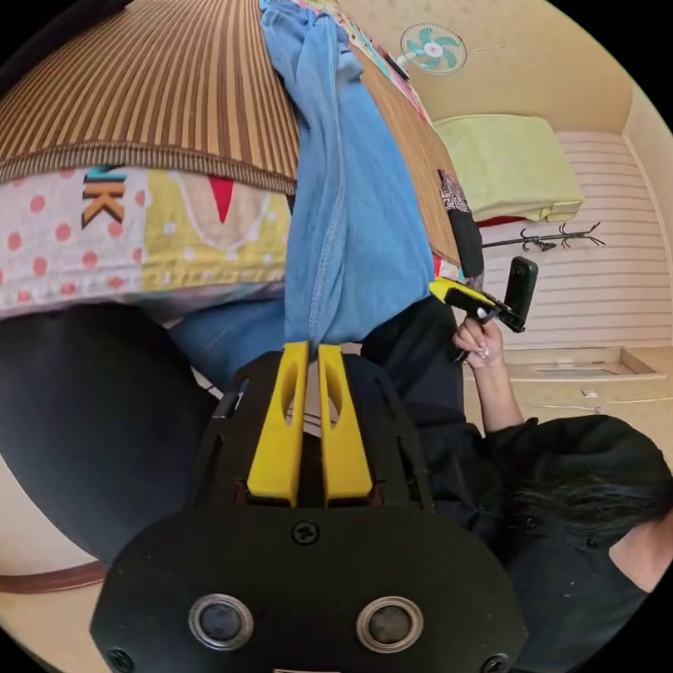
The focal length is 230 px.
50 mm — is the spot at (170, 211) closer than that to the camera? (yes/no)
no
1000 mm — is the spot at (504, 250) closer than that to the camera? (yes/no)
no
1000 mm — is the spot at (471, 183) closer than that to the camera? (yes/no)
no
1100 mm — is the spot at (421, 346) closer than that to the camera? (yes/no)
yes
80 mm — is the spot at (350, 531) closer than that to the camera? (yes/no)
yes
